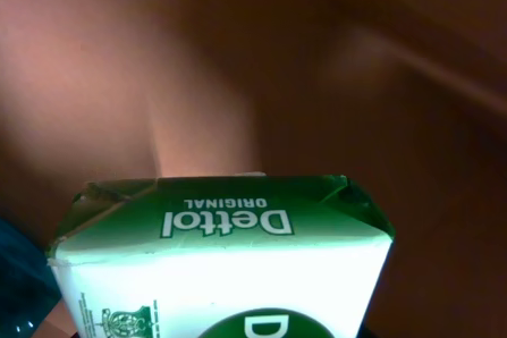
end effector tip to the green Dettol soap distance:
4 centimeters
